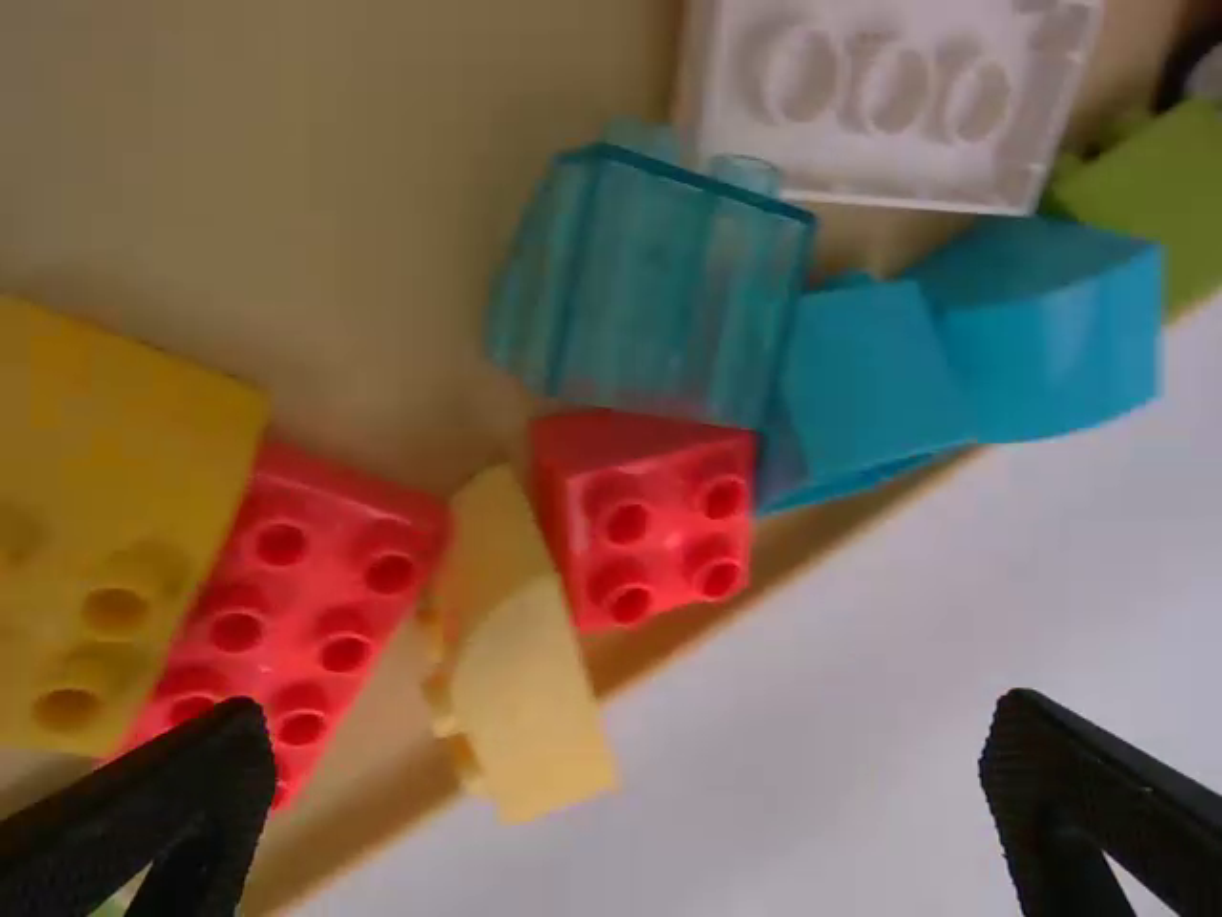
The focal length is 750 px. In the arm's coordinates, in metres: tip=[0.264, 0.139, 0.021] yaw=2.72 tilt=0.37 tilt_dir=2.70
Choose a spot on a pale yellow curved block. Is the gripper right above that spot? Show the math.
Pale yellow curved block: pixel (526, 688)
Where the gripper would land: (579, 637)
Gap right in the picture ≈ -0.009 m
Gap up in the picture ≈ -0.007 m
Picture right, in the arm's axes = (cos(yaw), sin(yaw)) = (cos(2.72), sin(2.72)) = (-0.912, 0.409)
Picture up, in the arm's axes = (-sin(yaw), cos(yaw)) = (-0.409, -0.912)
Move = gap right * picture right + gap up * picture up = -0.009 * (-0.912, 0.409) + (-0.007) * (-0.409, -0.912) = (0.011, 0.003) m
Goal = tip + move = (0.264, 0.139) + (0.011, 0.003) = (0.275, 0.142) m
Length of the move = sqrt(0.011^2 + 0.003^2) = 0.011 m
Lined up (within 0.02 m)? 0.011 < 0.02, so yes
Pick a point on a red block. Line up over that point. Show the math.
Red block: pixel (650, 518)
Where the gripper would land: (579, 637)
Gap right in the picture ≈ 0.015 m
Gap up in the picture ≈ 0.013 m
Picture right, in the arm's axes = (cos(yaw), sin(yaw)) = (cos(2.72), sin(2.72)) = (-0.912, 0.409)
Picture up, in the arm's axes = (-sin(yaw), cos(yaw)) = (-0.409, -0.912)
Move = gap right * picture right + gap up * picture up = 0.015 * (-0.912, 0.409) + 0.013 * (-0.409, -0.912) = (-0.019, -0.006) m
Goal = tip + move = (0.264, 0.139) + (-0.019, -0.006) = (0.245, 0.133) m
Length of the move = sqrt((-0.019)^2 + (-0.006)^2) = 0.01992 m
Already lined up (within 0.02 m)? 0.01992 < 0.02, so yes
